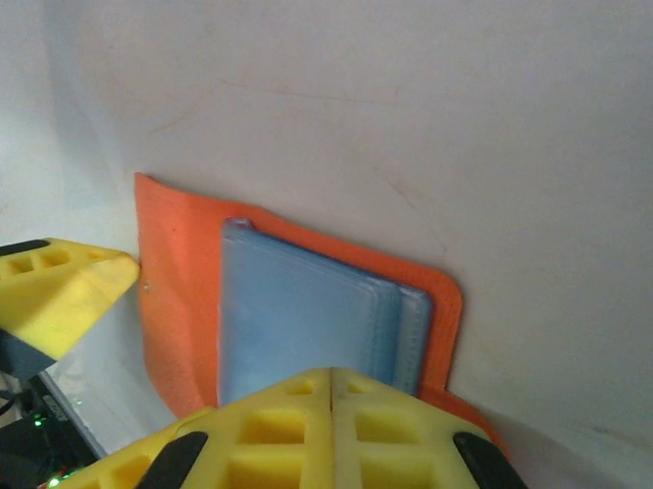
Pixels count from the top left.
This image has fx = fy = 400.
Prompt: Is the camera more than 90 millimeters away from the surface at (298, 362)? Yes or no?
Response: yes

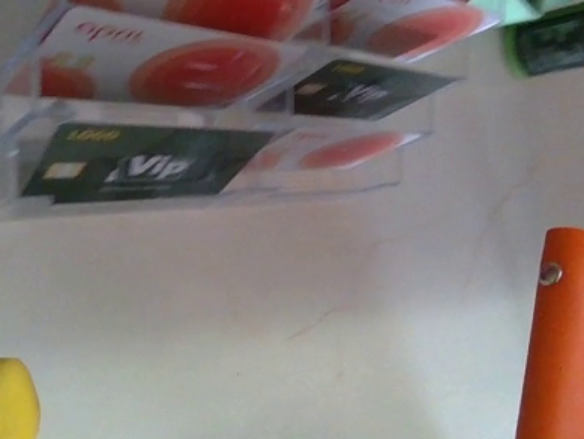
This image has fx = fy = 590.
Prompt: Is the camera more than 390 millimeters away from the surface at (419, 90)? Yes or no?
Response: no

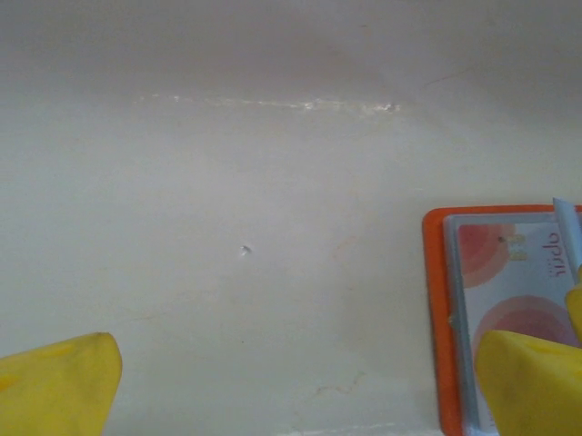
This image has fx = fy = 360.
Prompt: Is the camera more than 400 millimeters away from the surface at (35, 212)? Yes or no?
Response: no

